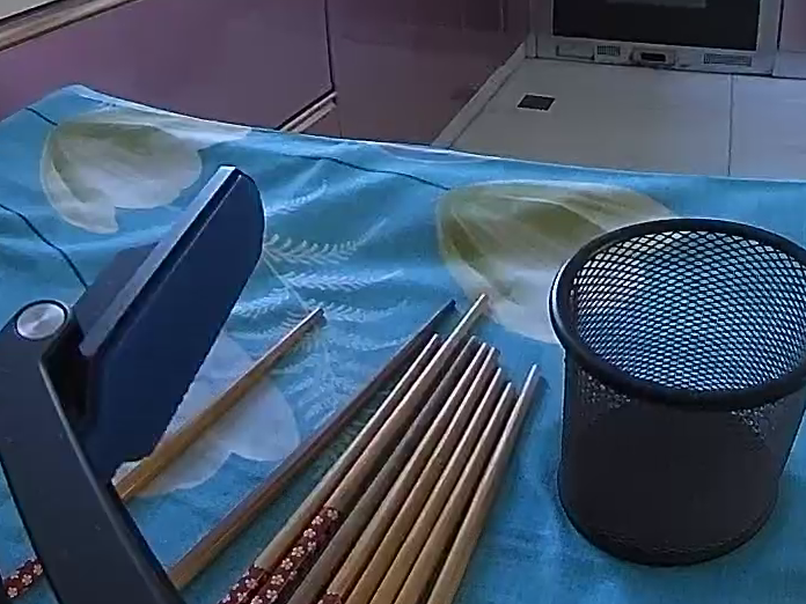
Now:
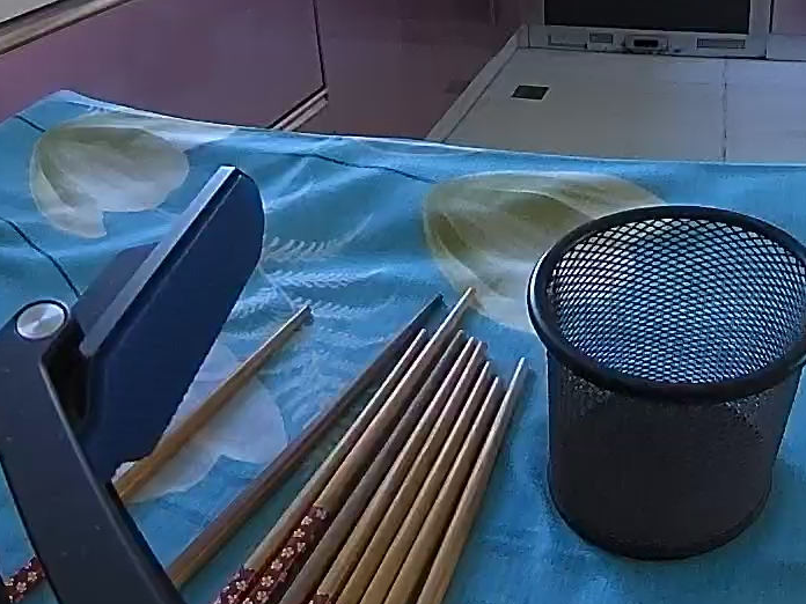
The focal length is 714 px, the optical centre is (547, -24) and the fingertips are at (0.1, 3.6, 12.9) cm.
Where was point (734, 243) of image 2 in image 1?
[750, 256]
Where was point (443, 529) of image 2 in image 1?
[453, 532]
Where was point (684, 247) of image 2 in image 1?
[701, 259]
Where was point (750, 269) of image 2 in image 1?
[765, 281]
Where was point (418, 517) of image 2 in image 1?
[429, 519]
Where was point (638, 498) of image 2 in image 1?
[648, 503]
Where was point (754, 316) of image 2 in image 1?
[768, 329]
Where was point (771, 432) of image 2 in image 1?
[780, 442]
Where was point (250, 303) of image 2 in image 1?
[261, 304]
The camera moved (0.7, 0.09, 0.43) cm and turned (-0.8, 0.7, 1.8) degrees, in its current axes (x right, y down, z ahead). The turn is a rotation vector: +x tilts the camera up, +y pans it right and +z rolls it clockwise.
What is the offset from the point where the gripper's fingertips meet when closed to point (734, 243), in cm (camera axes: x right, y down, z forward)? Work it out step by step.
In image 1: (750, 256)
Lens distortion: too large to triangulate
Estimated depth ≈ 21.8 cm
Right of the camera ≈ 6.2 cm
Down from the camera ≈ 8.8 cm
From the fingertips = (right, down, depth) - fingertips = (6.2, 8.8, 21.8) - (0.1, 3.6, 12.9) = (6.1, 5.2, 8.9) cm
Would closing now pinch that exact spot? no
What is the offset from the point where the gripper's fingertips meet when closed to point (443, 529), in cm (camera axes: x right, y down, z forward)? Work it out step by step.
In image 1: (453, 532)
Lens distortion: too large to triangulate
Estimated depth ≈ 18.6 cm
Right of the camera ≈ -3.5 cm
Down from the camera ≈ 18.8 cm
From the fingertips = (right, down, depth) - fingertips = (-3.5, 18.8, 18.6) - (0.1, 3.6, 12.9) = (-3.6, 15.2, 5.7) cm
Would closing now pinch that exact spot? no
